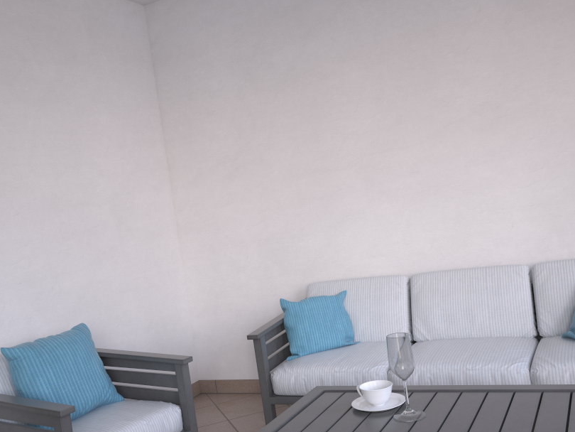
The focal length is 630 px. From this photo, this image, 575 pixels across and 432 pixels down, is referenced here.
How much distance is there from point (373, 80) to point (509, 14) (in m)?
0.85

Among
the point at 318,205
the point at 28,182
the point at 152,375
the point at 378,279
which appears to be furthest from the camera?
the point at 318,205

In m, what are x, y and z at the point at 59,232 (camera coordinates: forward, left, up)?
(3.65, 1.33, -0.10)

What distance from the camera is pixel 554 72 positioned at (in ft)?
11.3

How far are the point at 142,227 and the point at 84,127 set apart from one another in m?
0.79

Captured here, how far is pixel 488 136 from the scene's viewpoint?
3.63m

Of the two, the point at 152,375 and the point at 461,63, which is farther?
the point at 461,63

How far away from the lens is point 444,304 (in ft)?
11.6

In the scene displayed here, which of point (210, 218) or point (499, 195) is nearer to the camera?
point (499, 195)

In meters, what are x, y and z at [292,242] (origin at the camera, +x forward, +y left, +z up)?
(4.24, -0.03, -0.18)

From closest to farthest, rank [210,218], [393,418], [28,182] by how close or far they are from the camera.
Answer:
[393,418]
[28,182]
[210,218]

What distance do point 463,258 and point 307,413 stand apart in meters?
1.73

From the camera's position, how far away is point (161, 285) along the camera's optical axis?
441 cm

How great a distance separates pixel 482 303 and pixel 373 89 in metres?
1.44

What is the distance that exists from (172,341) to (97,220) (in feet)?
3.47

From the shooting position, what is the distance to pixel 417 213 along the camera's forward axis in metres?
3.85

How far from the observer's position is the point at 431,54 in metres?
3.74

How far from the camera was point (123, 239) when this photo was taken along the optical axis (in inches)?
162

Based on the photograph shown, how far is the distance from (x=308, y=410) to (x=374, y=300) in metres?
1.41

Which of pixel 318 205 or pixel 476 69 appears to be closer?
pixel 476 69

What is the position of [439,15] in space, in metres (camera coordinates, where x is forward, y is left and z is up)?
(3.70, -0.89, 1.18)

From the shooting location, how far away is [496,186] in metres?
3.63

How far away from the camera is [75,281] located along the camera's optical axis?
371 cm
